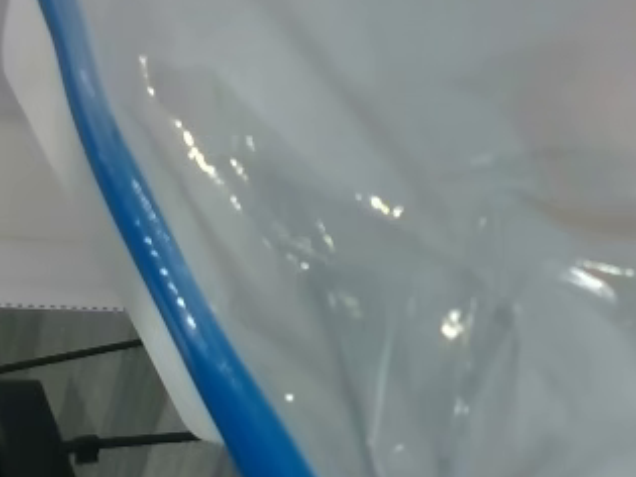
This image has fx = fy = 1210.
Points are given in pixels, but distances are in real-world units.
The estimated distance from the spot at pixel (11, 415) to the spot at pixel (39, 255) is 1056 mm.
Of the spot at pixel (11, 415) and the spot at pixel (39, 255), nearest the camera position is the spot at pixel (11, 415).
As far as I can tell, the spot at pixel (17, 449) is 612 mm from the camera.
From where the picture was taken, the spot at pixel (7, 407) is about 641 mm away.
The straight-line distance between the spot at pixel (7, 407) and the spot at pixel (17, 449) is 36 mm.
